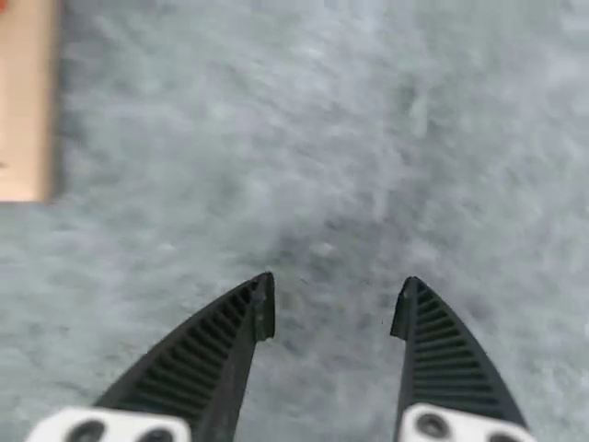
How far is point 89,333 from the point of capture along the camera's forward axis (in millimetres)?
130

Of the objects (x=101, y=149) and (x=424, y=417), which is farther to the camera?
(x=101, y=149)

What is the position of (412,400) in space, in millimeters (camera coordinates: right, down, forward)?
(24, 36, 82)

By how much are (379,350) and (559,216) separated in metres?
0.087

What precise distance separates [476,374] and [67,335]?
0.376 feet

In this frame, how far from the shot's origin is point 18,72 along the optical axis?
118 mm

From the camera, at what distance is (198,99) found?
0.135 meters

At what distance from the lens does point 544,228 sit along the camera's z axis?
16.0 cm

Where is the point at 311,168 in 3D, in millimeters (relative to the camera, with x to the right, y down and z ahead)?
(7, -16, 142)

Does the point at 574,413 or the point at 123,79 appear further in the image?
the point at 574,413

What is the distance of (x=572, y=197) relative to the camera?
16.2cm

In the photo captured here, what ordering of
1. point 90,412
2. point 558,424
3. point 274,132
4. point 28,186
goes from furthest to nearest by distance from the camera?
point 558,424 > point 274,132 > point 28,186 > point 90,412

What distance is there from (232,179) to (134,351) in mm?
63

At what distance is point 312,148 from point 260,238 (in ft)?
0.115

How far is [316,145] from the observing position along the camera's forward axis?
0.143m

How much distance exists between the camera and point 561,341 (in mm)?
162

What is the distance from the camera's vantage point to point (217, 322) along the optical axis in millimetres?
105

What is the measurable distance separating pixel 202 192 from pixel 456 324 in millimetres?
84

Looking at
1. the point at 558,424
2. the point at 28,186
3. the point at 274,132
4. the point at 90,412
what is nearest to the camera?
the point at 90,412

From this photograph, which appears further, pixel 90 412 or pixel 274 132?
pixel 274 132

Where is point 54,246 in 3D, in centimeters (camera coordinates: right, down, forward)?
(-7.2, 0.9, 12.8)

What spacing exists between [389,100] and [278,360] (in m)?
0.097

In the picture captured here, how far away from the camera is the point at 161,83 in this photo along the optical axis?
5.23 inches
